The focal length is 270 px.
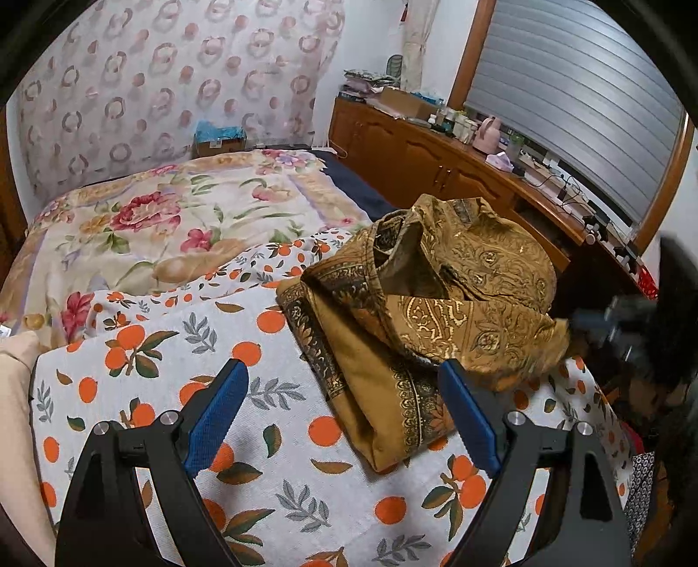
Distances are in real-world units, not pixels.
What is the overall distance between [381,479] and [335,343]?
93mm

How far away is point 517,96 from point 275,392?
185.5cm

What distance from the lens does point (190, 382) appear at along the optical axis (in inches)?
5.84

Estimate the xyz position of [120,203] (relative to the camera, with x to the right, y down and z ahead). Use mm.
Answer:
(-770, -309, 661)

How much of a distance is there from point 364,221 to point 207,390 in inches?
31.91

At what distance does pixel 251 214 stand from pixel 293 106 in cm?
132.3

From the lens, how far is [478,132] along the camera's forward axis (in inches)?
46.32

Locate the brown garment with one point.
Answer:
(419, 305)

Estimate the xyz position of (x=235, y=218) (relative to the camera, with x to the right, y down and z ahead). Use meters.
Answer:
(-0.305, -0.214, 0.714)

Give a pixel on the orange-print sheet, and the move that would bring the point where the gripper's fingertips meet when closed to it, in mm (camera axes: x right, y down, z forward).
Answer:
(144, 349), offset (-141, 6, 21)

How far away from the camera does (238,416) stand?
0.472 ft

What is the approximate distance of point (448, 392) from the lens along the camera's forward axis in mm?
96

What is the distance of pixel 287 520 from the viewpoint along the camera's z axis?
0.353 ft

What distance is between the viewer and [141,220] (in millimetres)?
625

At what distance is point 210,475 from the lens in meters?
0.114

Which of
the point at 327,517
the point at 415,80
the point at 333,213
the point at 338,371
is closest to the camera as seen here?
the point at 327,517

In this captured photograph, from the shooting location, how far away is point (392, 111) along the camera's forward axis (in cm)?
135.9

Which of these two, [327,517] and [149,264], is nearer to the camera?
[327,517]

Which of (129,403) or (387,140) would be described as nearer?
(129,403)
